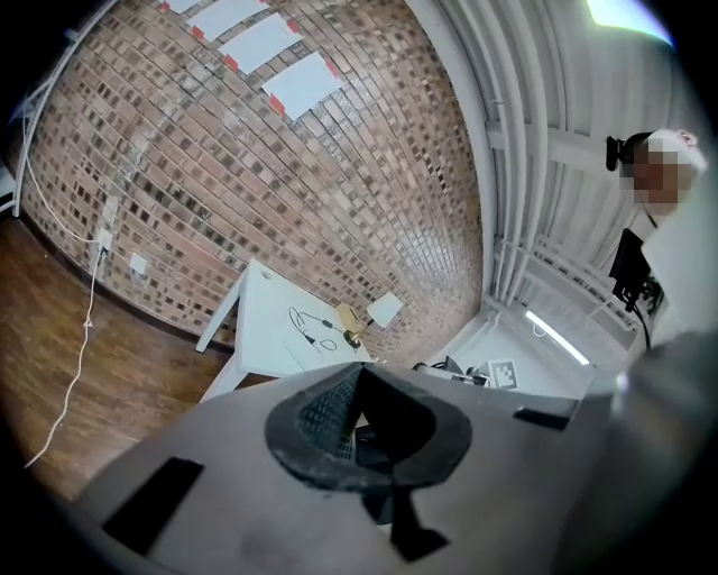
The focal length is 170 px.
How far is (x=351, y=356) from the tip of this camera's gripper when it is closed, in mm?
807

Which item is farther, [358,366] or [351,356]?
[351,356]

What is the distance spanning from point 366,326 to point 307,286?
436 millimetres

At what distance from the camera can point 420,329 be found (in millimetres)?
2255

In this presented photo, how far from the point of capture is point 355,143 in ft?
2.252

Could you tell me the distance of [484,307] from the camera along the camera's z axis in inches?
129.01

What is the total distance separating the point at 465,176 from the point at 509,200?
544 millimetres

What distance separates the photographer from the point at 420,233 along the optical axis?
48.05 inches

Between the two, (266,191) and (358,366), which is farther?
(266,191)

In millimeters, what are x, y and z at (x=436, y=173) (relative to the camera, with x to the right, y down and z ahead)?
(530, -752, 982)

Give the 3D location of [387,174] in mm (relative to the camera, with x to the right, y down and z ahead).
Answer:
(158, -613, 854)

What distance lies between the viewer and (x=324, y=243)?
926 mm

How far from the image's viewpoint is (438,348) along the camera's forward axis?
340.7 cm

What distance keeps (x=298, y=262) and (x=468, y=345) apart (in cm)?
377.5

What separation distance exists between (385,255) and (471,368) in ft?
3.166

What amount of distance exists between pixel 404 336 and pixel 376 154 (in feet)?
6.569

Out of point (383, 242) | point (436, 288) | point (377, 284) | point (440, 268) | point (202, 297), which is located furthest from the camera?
point (436, 288)

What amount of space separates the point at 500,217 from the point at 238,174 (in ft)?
9.275

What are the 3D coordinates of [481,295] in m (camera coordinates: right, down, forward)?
(2.422, 0.253, 2.929)

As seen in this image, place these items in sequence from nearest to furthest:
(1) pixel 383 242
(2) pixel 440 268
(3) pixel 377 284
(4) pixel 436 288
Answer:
(1) pixel 383 242, (3) pixel 377 284, (2) pixel 440 268, (4) pixel 436 288

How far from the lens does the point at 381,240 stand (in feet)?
3.605

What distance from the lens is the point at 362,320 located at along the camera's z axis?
1496mm

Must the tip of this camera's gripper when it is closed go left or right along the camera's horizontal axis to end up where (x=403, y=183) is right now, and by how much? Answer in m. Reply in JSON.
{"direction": "right", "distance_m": 0.258}

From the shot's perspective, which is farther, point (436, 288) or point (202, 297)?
point (436, 288)

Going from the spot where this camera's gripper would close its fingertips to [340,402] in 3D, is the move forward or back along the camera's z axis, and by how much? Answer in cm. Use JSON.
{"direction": "back", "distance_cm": 2.8}

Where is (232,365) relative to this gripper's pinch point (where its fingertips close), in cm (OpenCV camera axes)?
(-36.3, 17.8, 27.2)

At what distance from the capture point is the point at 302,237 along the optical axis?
849 mm
